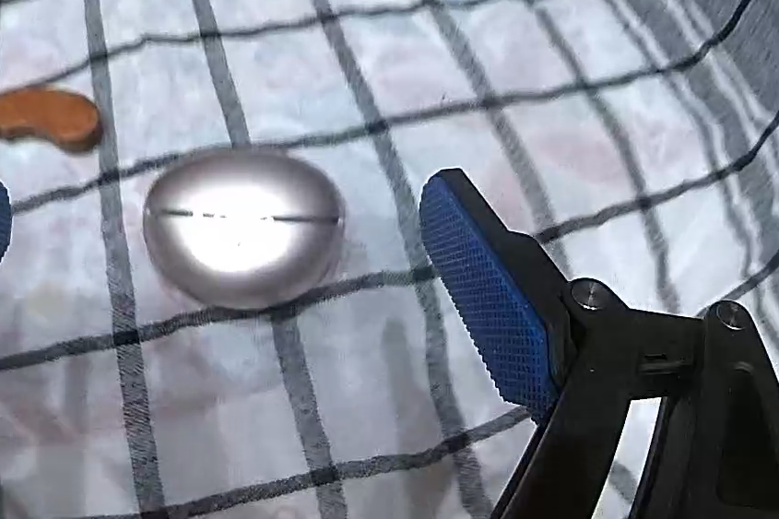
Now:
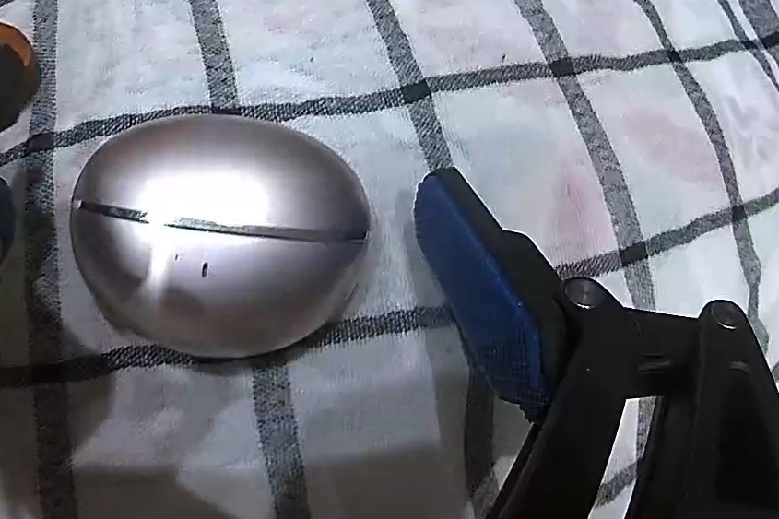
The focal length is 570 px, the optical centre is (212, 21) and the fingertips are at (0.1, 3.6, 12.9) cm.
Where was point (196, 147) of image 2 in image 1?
[227, 170]
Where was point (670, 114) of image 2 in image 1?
[581, 132]
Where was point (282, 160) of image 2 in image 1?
[285, 177]
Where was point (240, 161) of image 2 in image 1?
[257, 178]
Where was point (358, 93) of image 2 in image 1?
[334, 130]
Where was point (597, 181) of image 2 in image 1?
[518, 183]
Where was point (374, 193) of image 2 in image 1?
[348, 195]
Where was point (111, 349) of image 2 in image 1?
[172, 316]
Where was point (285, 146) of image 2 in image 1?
[285, 166]
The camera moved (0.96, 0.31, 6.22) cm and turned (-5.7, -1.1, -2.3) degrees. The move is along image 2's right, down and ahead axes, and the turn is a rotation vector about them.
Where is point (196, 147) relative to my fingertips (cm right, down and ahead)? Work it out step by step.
Same point in image 1: (227, 170)
Lens distortion: small
Without the rotation = (227, 170) rotated by (5.7, 1.1, 2.3) degrees = (233, 112)
Shift in x = 233 - 196 = 37 px
Pixels from centre = 233 - 212 = 21 px
Depth = (focal length * move right - pixels from centre * move ahead) / shift = (570 * 0.96 - 21 * 6.22) / 37 = (547.2 - 130.62) / 37 = 416.58 / 37 = 11.3 cm
Right of the camera = (x - centre x) * depth / focal length = (196 - 212) * 11.3 / 570 = -0.3 cm
Down from the camera = (y - centre y) * depth / focal length = (147 - 21) * 11.3 / 570 = 2.5 cm
Offset = (right, down, depth) - fingertips = (-0.3, 2.5, 11.3) - (0.1, 3.6, 12.9) = (-0.4, -1.1, -1.6) cm
Would closing now pinch that exact spot? maybe
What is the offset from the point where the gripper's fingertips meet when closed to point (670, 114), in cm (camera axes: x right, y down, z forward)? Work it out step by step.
Same point in image 1: (581, 132)
Lens distortion: too large to triangulate
Depth by eye: about 13.4 cm
Right of the camera: about 14.4 cm
Down from the camera: about 2.9 cm
Offset = (right, down, depth) - fingertips = (14.4, 2.9, 13.4) - (0.1, 3.6, 12.9) = (14.3, -0.7, 0.5) cm
Would closing now pinch that exact spot? no
